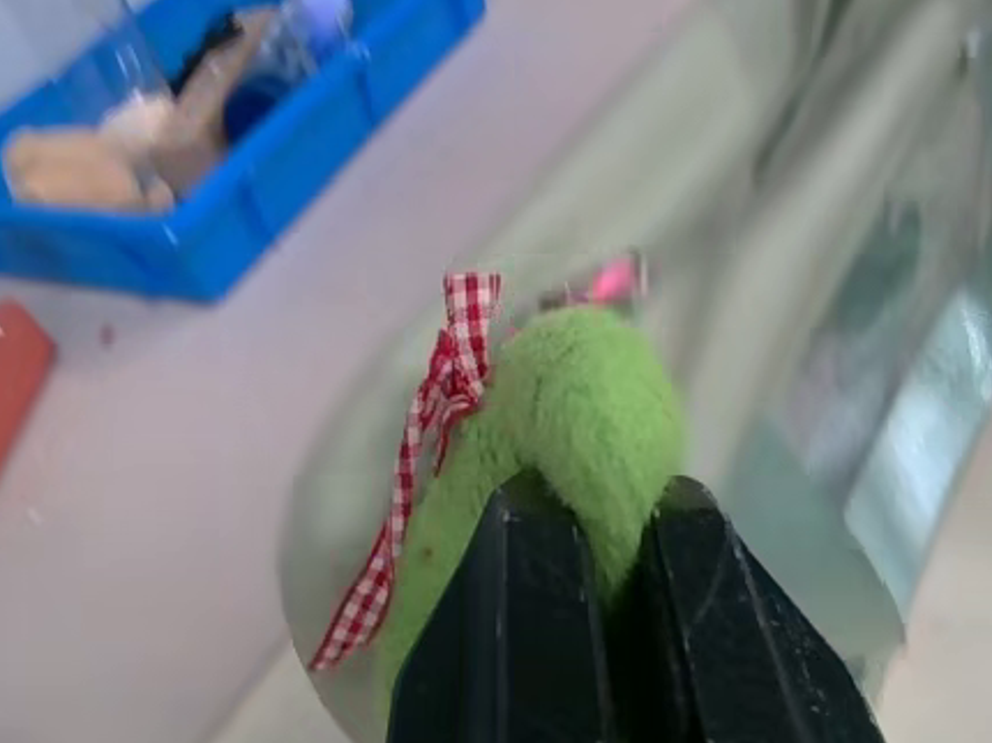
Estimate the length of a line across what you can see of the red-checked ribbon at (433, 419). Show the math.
True size ≈ 5.7 cm
Edges: (350, 657), (486, 272)
Size in the image = √((486 - 350)² + (657 - 272)²) = 408 px
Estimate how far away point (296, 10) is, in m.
0.58
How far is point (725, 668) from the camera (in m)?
0.06
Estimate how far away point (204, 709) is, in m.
0.30
